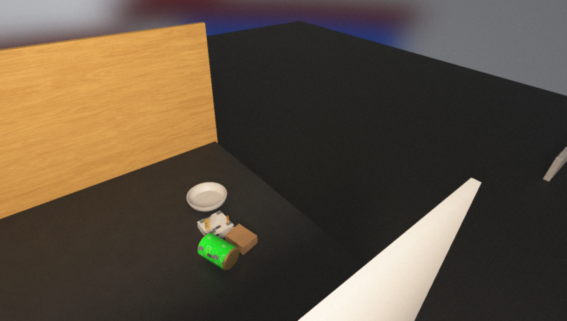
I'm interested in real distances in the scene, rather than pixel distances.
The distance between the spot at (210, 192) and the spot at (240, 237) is 0.291m.
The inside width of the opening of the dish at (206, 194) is 0.141m.
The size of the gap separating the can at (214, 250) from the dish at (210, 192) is 0.142m.
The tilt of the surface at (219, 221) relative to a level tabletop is 0 deg.
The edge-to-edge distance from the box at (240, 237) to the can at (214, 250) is 0.017m.
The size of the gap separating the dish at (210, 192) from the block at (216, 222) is 0.029m.
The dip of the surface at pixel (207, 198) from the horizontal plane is 0 deg.
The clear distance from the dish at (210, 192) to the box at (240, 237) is 0.127m.
